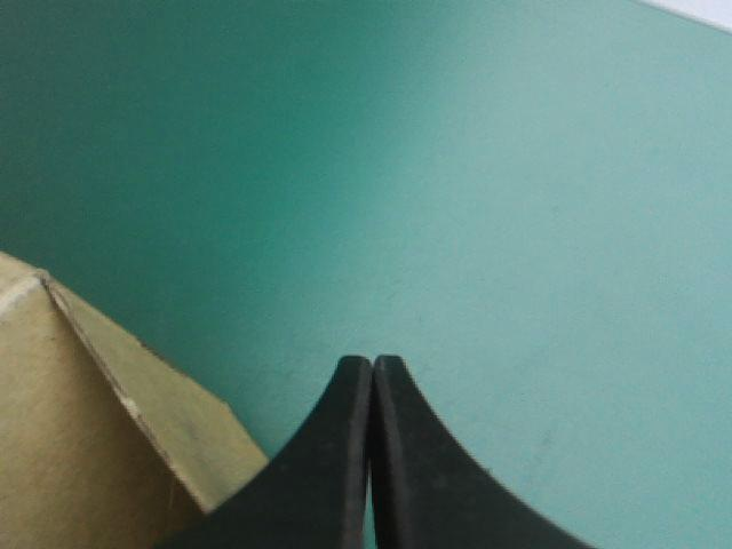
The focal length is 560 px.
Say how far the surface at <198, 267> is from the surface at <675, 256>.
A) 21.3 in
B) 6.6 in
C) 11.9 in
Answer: C
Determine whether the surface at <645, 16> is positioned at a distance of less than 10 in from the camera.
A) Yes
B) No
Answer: B
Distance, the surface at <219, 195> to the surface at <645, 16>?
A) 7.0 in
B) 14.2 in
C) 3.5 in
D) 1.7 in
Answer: B
